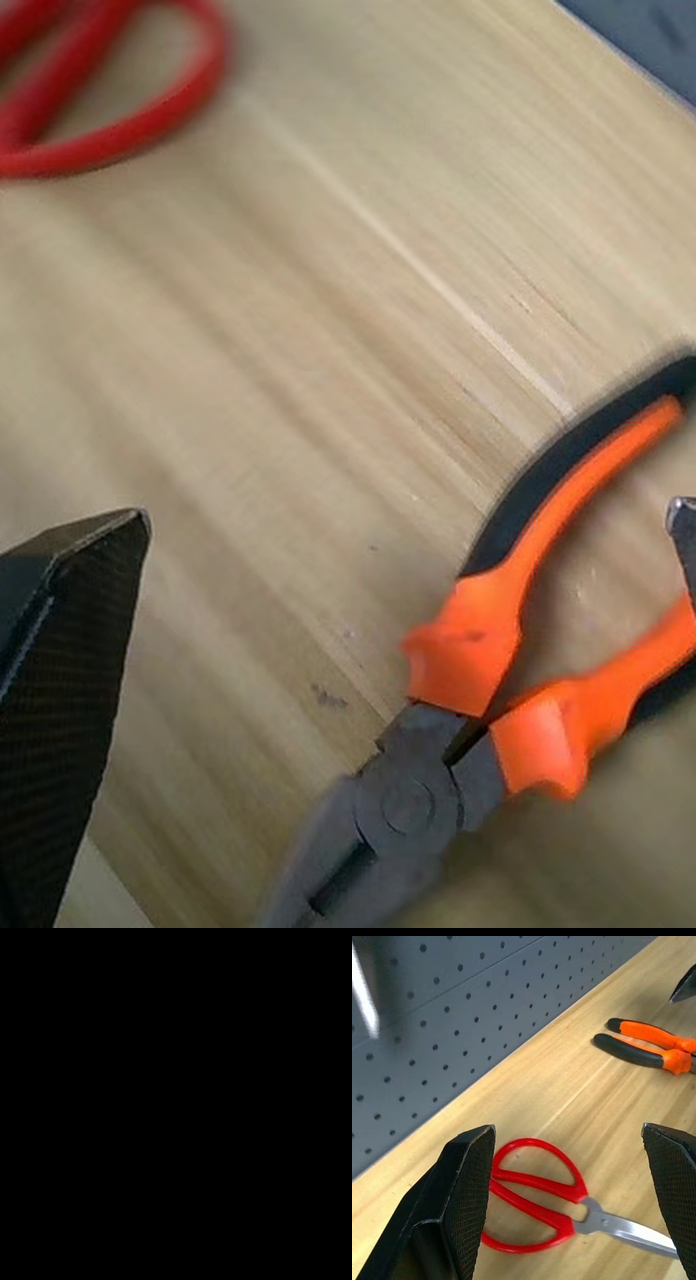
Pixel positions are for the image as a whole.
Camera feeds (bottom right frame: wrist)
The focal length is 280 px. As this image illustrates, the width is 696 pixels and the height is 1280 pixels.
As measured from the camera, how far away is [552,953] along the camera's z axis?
30.3 cm

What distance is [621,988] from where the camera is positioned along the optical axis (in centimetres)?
38.8

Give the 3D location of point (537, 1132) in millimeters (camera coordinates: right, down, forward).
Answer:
(12, 22, 257)

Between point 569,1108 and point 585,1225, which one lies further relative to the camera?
point 569,1108

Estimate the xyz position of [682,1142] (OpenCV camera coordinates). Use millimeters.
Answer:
(45, 10, 78)

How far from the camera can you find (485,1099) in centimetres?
28.9

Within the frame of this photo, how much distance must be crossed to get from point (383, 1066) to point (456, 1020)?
0.237 feet

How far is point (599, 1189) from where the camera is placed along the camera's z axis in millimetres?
216

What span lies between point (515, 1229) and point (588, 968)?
12.92 inches

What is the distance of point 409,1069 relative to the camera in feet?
0.800

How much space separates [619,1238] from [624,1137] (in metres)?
0.085

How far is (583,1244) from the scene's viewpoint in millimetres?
194

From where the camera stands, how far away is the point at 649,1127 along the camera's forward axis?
10.0cm

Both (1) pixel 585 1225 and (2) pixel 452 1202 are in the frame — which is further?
(1) pixel 585 1225

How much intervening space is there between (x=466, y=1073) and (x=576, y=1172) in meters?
0.150

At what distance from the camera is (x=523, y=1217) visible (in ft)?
0.697

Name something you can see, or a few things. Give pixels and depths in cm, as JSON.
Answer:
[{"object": "scissors", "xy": [535, 1194], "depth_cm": 22.2}]

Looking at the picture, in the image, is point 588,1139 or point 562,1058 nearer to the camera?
point 588,1139
